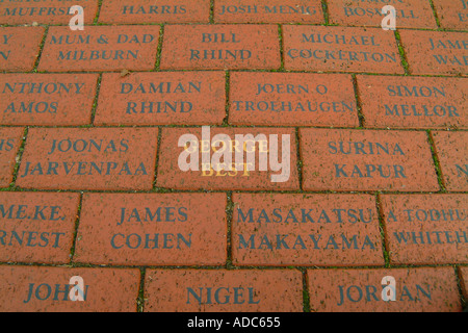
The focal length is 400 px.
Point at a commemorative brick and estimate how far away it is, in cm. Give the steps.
Position in the image: (222, 290)
Opposite edges: (145, 290), (301, 290)
Apparent size = 301 − 145 = 156 px
Physical size ≈ 20.3 cm
Depth = focal length × physical size ÷ apparent size = 400 × 20.3 ÷ 156 = 52.1 cm
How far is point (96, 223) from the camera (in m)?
0.541
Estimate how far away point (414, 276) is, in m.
0.528
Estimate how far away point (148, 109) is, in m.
0.599
